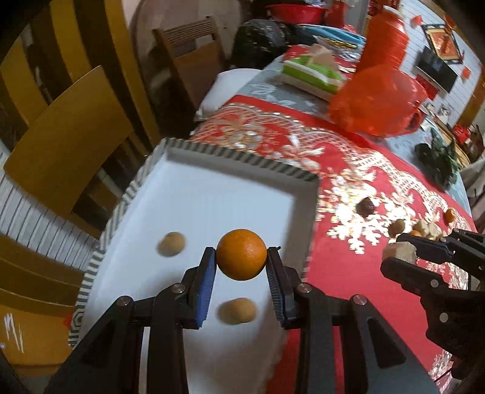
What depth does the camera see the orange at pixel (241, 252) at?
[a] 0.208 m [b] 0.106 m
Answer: b
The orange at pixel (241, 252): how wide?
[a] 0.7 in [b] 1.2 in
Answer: b
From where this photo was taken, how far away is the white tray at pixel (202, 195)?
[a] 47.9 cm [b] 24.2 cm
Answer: b
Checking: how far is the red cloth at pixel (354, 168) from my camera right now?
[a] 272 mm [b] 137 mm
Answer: a
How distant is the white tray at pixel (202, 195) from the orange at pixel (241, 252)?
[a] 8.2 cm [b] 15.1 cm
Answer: b
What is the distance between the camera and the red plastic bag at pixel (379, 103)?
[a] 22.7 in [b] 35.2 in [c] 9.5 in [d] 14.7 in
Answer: c
